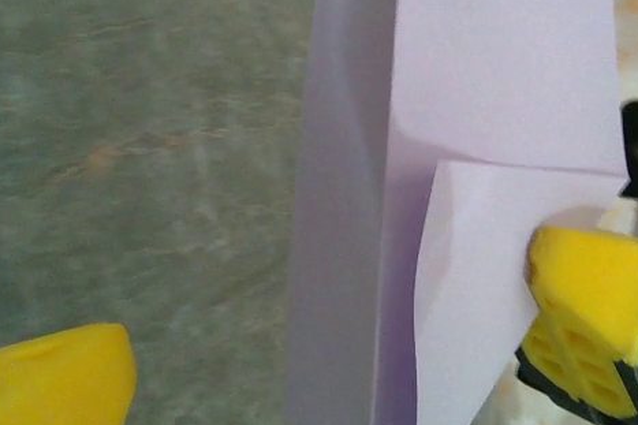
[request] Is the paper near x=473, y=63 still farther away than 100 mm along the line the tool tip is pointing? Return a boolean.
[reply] False
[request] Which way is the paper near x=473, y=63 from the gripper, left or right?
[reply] Right
